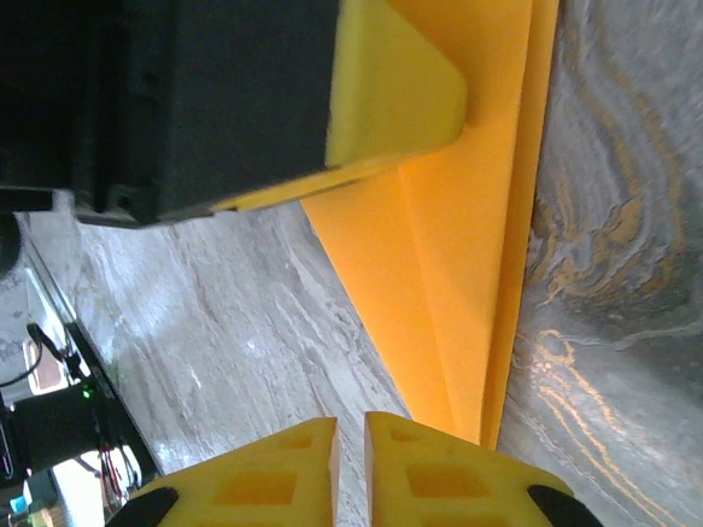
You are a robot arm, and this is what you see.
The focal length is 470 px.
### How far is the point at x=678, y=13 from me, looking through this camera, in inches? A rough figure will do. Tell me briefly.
Maybe 3 in.

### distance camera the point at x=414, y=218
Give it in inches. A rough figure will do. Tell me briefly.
5 in from the camera.

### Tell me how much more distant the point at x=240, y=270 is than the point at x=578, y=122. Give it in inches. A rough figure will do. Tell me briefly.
About 5 in further away.

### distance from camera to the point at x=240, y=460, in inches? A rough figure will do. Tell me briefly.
Its depth is about 3 in.

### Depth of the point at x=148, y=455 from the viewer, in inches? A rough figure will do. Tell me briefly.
Approximately 14 in.

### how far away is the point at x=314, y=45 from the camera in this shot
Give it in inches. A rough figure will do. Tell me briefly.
Estimated at 3 in.

